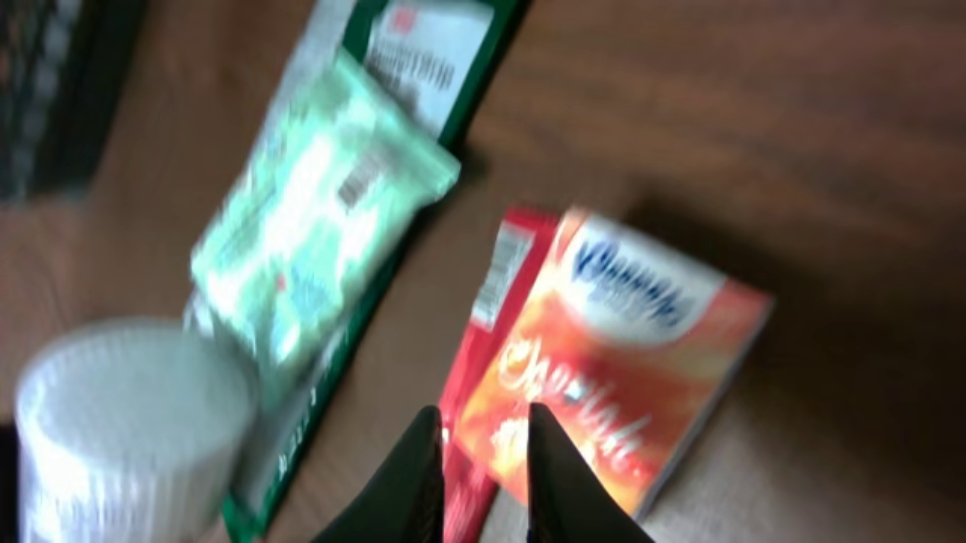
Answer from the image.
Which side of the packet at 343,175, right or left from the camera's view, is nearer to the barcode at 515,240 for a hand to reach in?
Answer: Right
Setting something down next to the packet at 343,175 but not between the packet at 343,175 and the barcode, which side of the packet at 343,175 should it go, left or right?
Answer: Left
